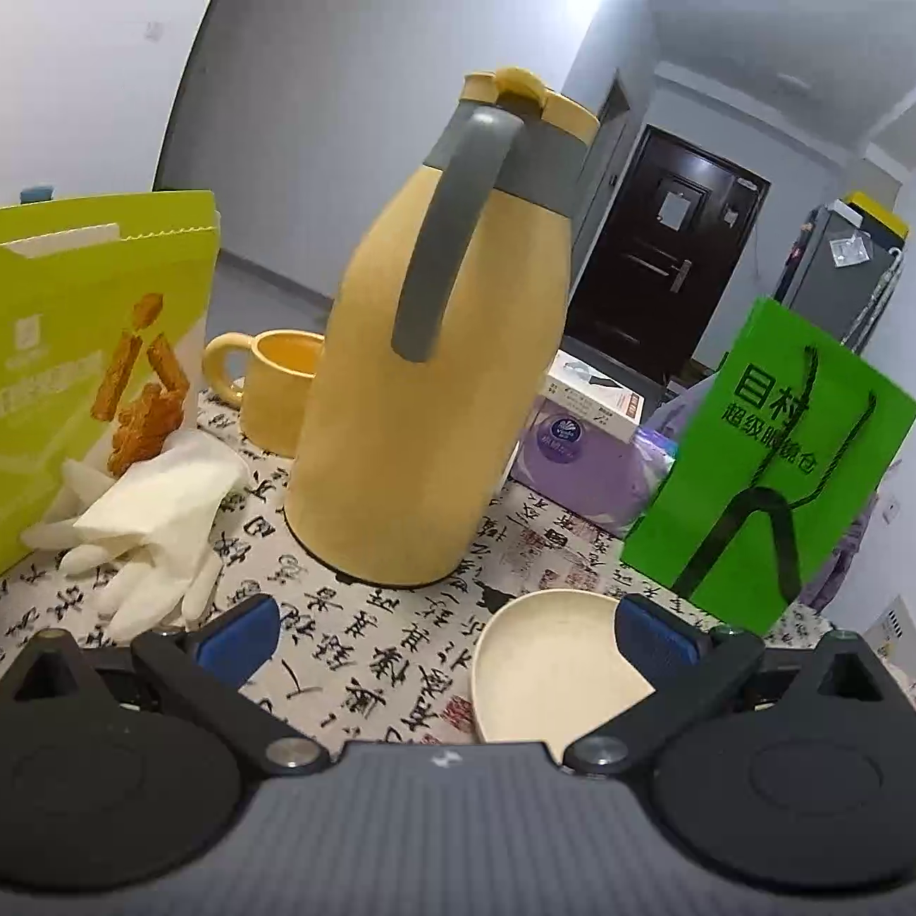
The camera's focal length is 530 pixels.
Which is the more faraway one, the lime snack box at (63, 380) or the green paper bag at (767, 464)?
the green paper bag
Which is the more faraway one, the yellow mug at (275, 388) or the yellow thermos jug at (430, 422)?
the yellow mug
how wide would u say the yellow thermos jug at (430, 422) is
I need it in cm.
about 13.1 centimetres
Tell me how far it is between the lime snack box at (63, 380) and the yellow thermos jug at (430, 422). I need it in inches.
about 8.3 inches
